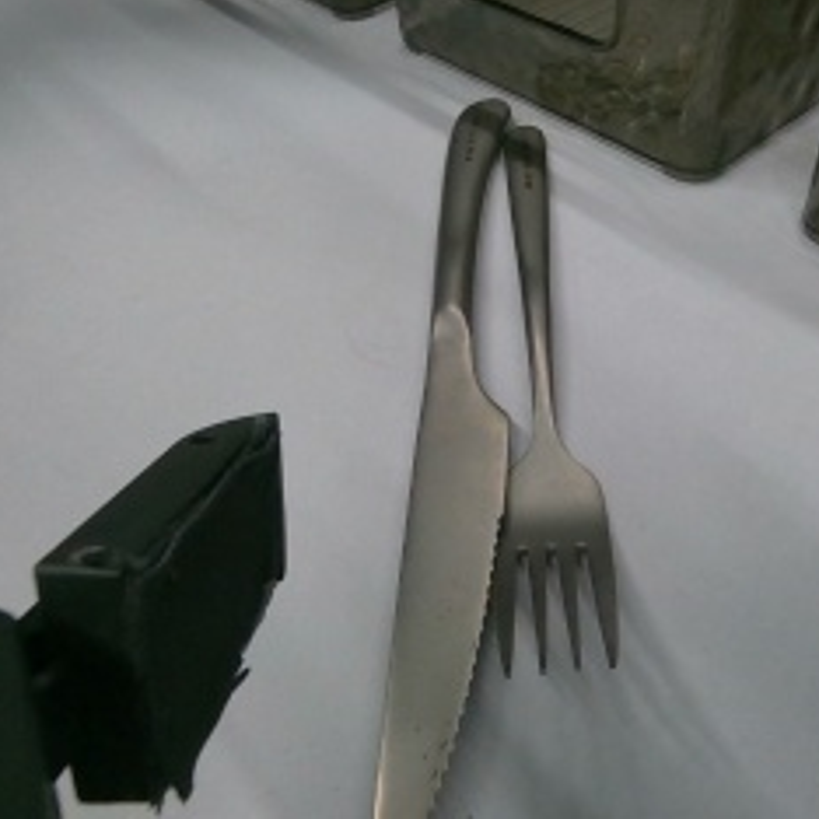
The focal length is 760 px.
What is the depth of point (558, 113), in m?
0.26
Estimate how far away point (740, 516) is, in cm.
15.3
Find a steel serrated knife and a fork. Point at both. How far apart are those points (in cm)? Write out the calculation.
Steel serrated knife: at (460, 467), depth ≈ 16.1 cm
Fork: at (558, 533), depth ≈ 15.1 cm
Gap in the image plane ≈ 2.3 cm
Depth gap = 16.1 - 15.1 = 1.0 cm
Total distance = sqrt(gap in the image plane^2 + depth gap^2) = sqrt(2.3^2 + 1.0^2) = 2.5 cm
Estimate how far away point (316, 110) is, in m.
0.28
